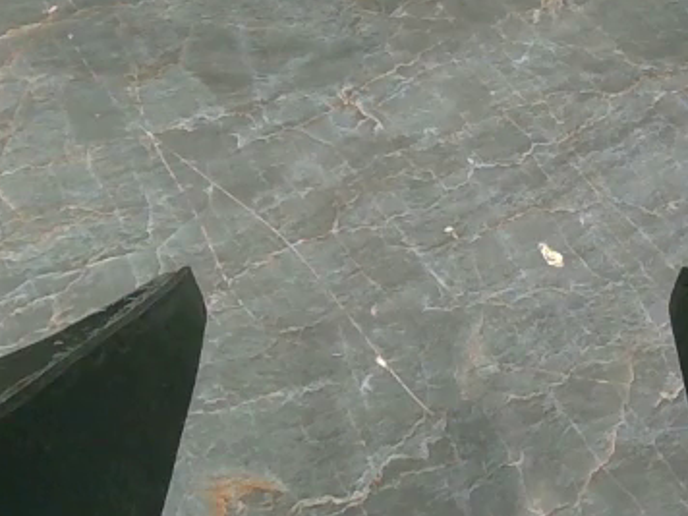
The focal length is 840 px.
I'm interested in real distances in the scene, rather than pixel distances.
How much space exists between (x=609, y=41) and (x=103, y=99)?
0.664ft

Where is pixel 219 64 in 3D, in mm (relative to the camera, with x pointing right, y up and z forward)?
(-43, 68, 296)

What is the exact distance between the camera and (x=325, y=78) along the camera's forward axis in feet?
0.99

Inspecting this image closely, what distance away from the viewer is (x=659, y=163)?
0.30 meters

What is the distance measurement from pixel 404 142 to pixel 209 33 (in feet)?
0.27

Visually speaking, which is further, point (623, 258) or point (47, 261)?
point (623, 258)

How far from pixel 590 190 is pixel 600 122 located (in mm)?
36

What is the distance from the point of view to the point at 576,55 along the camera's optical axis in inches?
12.95

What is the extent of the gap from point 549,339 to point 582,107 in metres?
0.11

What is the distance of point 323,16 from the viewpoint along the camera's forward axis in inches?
12.55

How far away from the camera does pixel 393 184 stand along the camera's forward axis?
0.28 m

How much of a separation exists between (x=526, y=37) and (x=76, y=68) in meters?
0.17

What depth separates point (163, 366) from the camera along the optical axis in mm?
134

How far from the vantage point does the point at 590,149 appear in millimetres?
301

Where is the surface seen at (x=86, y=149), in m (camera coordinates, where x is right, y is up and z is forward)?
(-0.079, 0.034, 0.269)

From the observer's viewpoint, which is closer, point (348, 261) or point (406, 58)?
point (348, 261)

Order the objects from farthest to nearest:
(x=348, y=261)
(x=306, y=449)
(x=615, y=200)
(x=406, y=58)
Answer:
(x=406, y=58) > (x=615, y=200) > (x=348, y=261) > (x=306, y=449)

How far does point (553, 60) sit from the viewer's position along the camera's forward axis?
326 mm

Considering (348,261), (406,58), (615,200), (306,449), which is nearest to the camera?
(306,449)

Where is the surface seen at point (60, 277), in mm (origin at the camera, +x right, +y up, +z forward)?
(-77, -5, 243)

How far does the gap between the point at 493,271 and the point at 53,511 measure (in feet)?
0.61

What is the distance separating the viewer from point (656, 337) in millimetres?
260

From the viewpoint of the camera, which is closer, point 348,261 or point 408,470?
point 408,470
